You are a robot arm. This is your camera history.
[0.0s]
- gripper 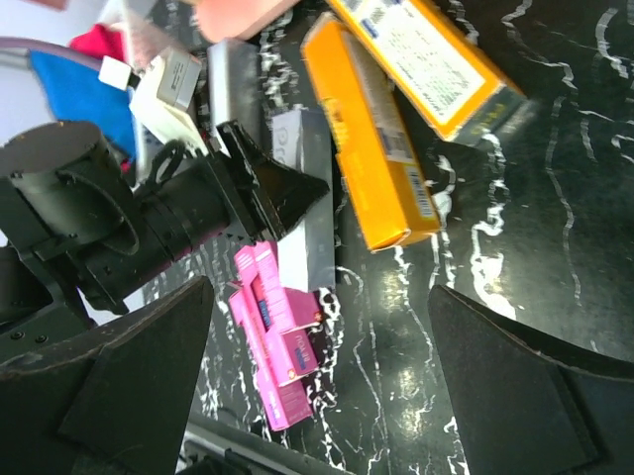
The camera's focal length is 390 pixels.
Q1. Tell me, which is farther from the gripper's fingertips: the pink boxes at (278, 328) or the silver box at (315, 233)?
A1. the pink boxes

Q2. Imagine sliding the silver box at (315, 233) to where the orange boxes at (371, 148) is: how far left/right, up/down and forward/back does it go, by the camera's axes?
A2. right 4 cm, then up 6 cm, then back 8 cm

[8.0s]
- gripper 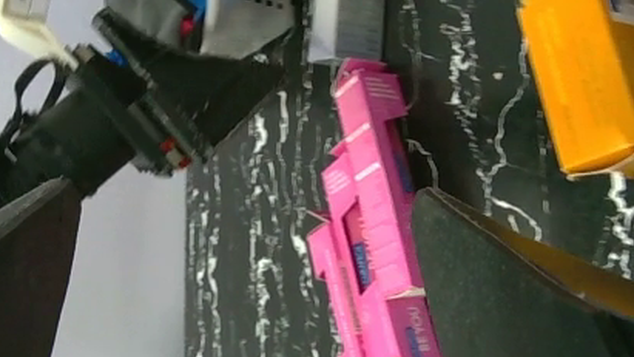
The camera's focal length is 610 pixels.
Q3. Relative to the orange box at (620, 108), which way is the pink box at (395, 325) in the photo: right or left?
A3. left

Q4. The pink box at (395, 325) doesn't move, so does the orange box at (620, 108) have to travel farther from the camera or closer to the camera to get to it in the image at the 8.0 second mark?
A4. farther

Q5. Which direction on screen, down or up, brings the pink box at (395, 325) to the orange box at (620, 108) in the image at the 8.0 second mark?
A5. up

